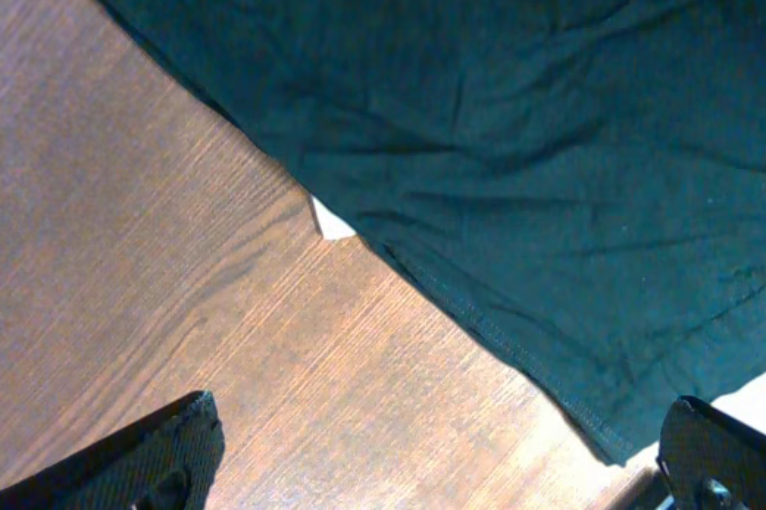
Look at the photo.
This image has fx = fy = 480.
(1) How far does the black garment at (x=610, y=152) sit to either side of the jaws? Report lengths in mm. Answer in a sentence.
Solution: It comes to 107 millimeters right.
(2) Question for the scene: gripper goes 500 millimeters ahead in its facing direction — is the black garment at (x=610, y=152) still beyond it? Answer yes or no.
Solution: no
